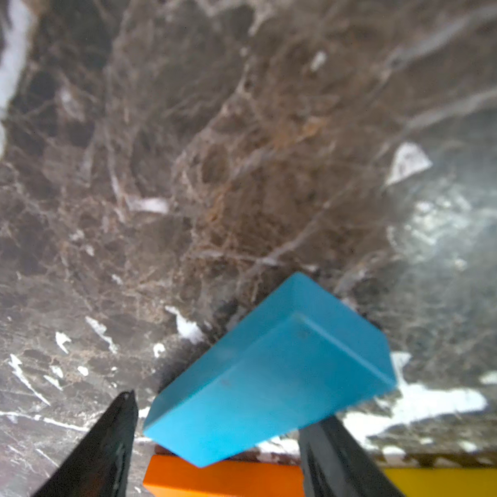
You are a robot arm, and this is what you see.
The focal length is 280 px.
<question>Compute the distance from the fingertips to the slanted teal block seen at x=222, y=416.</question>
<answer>That's about 1.0cm.</answer>
